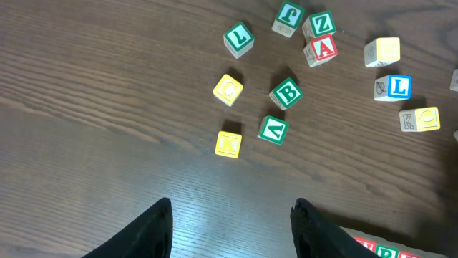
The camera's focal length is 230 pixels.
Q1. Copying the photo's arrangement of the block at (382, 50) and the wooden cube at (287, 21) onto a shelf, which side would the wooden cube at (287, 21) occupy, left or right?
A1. left

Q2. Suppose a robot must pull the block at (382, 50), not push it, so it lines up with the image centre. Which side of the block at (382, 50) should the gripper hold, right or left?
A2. left

